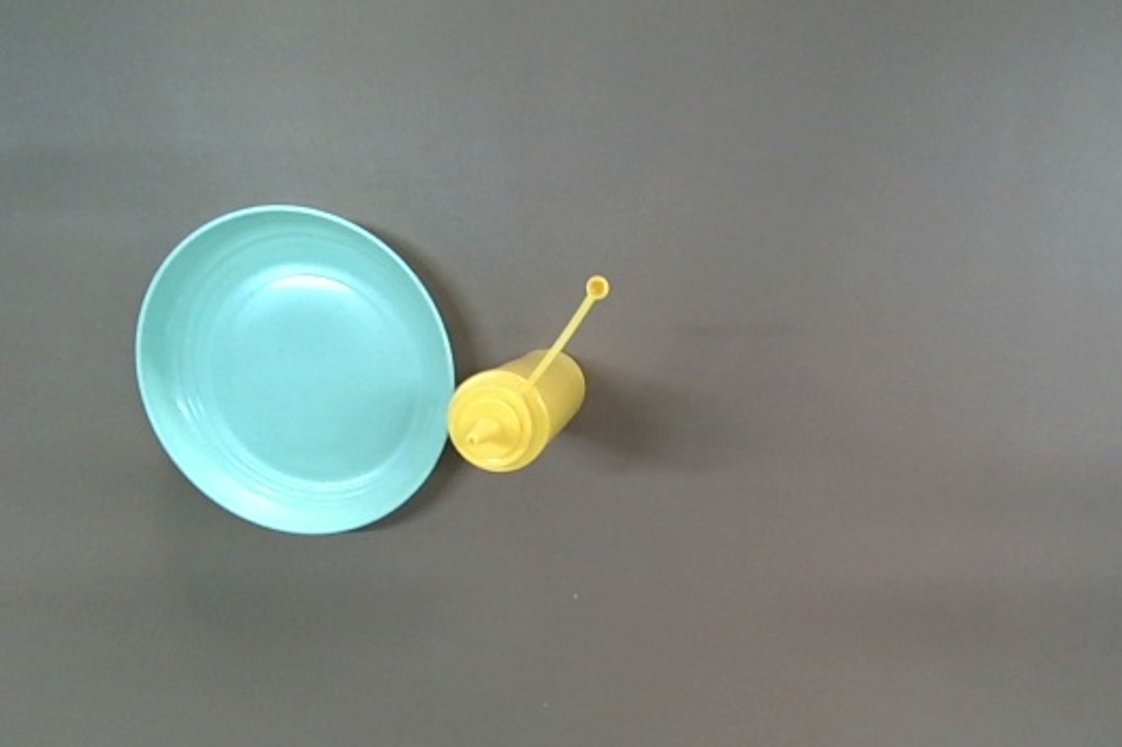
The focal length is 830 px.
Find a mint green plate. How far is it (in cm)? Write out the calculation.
Pixel: (293, 355)
Edge pixels: (295, 208), (295, 532)
Apparent size = 532 − 208 = 324 px
Physical size ≈ 19.8 cm
Distance = focal length × physical size / apparent size = 830 × 19.8 / 324 = 50.7 cm
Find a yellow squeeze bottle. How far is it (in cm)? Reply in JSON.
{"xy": [510, 408], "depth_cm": 37.0}
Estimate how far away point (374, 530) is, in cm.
54.7
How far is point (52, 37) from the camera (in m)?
0.487
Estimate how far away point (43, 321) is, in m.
0.526
